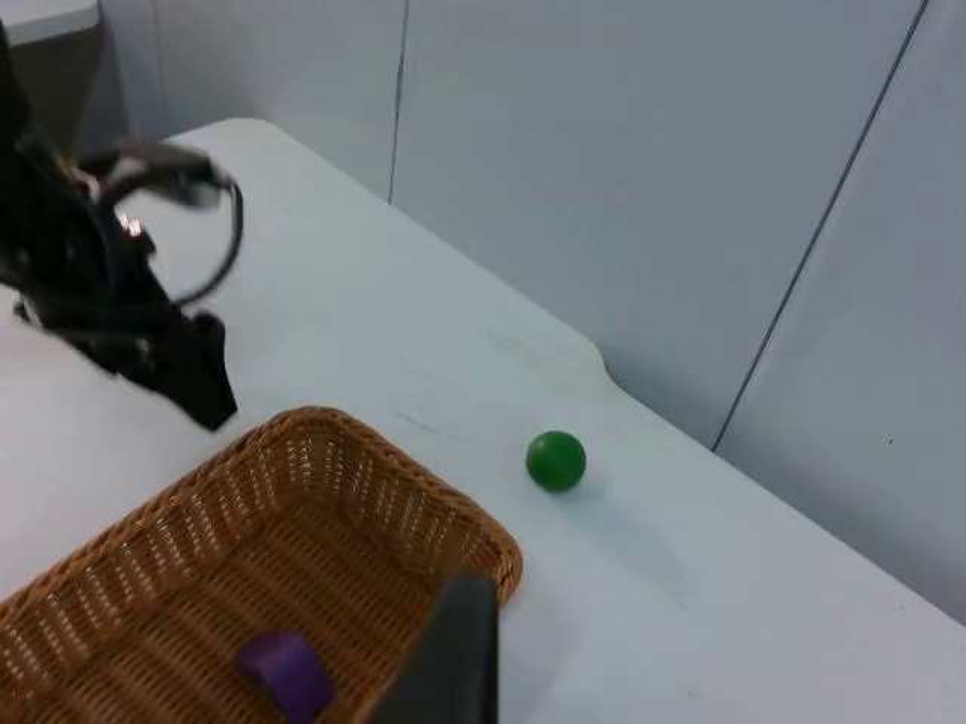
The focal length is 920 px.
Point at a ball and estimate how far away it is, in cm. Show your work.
Position in the image: (554, 460)
Endpoints: (556, 430), (556, 493)
Size in pixels = 493 - 430 = 63 px
Real size ≈ 4.7 cm
Depth = focal length * real size / size in pixels = 920 * 4.7 / 63 = 68.6 cm
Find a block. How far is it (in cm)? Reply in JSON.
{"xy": [284, 671], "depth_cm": 51.4}
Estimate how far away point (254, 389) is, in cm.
71.6
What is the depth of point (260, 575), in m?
0.59
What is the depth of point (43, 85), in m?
1.24
